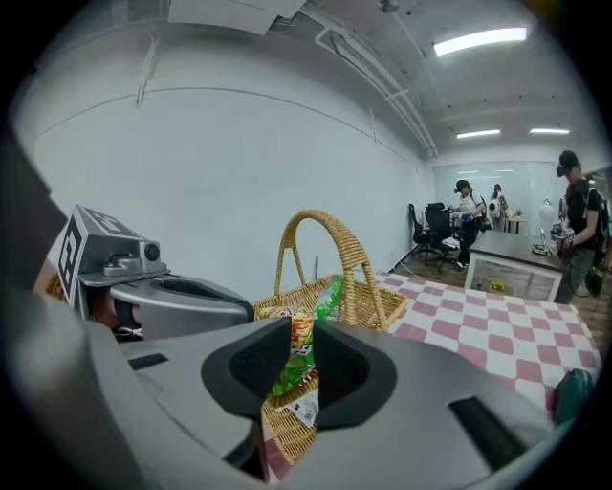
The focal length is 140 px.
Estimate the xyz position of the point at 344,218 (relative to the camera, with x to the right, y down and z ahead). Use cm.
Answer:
(39.8, -24.3, 137.0)

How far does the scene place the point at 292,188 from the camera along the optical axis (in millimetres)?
1028

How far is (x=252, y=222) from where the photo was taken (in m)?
0.896

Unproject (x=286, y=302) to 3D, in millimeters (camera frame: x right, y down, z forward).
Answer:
(-30, 101, 234)

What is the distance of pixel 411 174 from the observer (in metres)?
2.570

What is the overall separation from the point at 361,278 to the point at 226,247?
1.345 metres

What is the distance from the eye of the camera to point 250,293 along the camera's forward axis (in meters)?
0.920

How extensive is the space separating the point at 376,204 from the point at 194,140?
1922 millimetres

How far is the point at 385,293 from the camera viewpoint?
19.5 centimetres

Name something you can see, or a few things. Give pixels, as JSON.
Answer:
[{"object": "snack packet", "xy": [284, 374]}]

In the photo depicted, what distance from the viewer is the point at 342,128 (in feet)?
4.229

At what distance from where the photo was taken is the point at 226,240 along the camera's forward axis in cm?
81.2

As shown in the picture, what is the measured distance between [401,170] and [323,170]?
2042 millimetres

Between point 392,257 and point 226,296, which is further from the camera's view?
point 392,257

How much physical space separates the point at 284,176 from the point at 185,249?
805mm

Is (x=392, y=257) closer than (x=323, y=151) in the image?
No

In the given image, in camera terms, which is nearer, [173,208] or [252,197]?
[173,208]

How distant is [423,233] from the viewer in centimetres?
249.0
